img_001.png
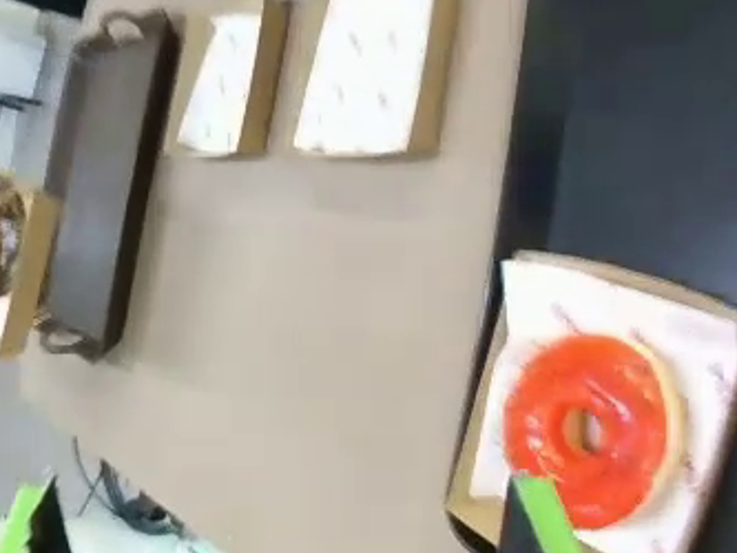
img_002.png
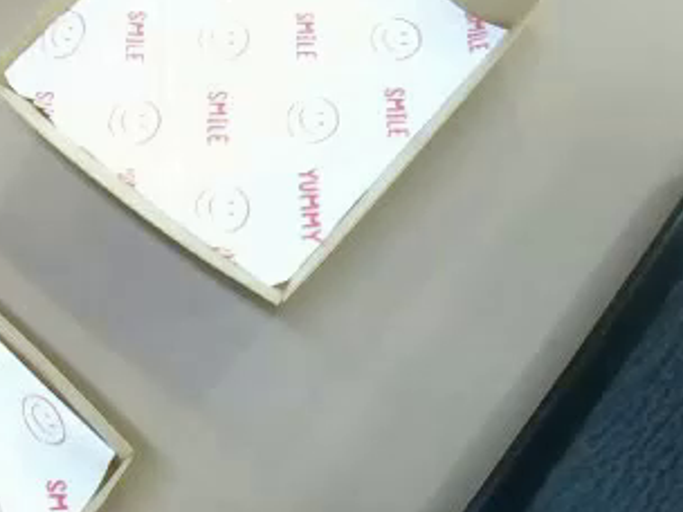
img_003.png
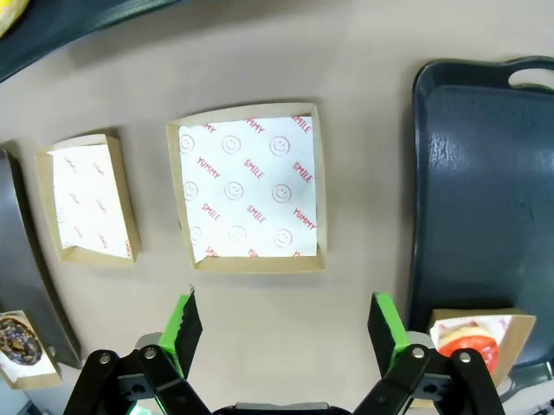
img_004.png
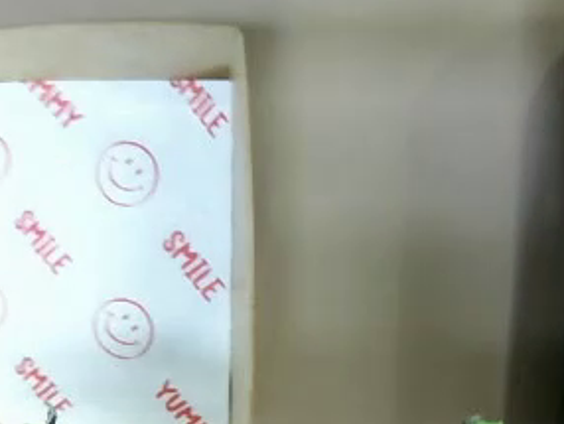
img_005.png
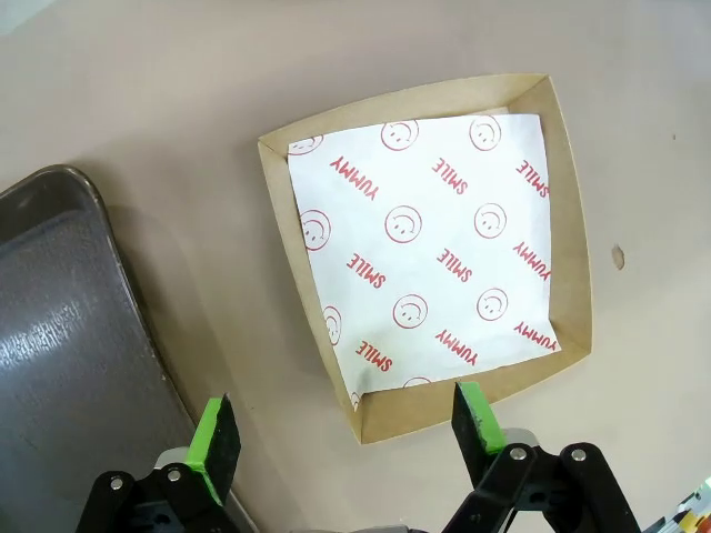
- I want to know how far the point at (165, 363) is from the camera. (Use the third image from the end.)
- Around 3.4 inches.
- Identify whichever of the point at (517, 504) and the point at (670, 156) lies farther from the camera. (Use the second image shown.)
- The point at (670, 156).
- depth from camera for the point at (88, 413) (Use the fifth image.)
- Around 7.2 inches.
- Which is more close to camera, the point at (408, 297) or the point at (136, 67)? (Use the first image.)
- The point at (408, 297).
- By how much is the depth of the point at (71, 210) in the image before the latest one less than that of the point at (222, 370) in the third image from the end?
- 7.4 inches.
